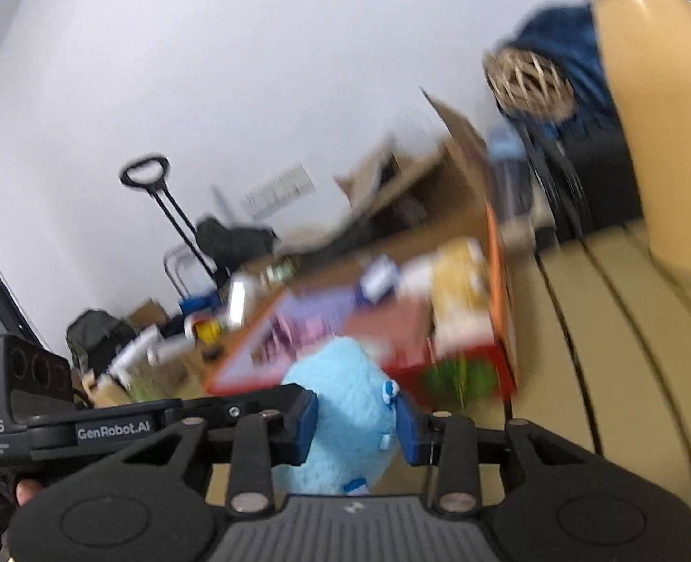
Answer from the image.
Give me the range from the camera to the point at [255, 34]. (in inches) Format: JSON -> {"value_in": 32.5}
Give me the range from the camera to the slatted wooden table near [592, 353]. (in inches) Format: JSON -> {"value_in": 8.5}
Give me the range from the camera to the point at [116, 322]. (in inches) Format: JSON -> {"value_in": 55.8}
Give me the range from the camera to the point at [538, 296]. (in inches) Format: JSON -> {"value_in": 12.2}
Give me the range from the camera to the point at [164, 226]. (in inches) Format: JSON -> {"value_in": 49.2}
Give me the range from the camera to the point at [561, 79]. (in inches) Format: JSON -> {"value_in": 21.4}
